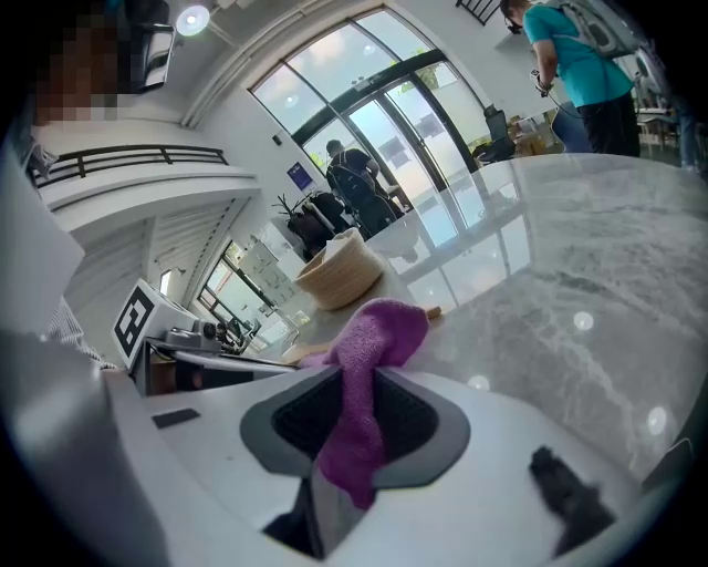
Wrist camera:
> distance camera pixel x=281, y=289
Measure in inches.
133.5 inches
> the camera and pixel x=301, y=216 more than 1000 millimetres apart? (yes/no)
yes
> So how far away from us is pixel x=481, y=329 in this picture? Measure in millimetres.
123 millimetres
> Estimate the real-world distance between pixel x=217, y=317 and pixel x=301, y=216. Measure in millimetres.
4890 millimetres
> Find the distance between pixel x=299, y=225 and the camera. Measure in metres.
2.373 metres
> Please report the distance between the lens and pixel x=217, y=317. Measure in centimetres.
459.3 centimetres
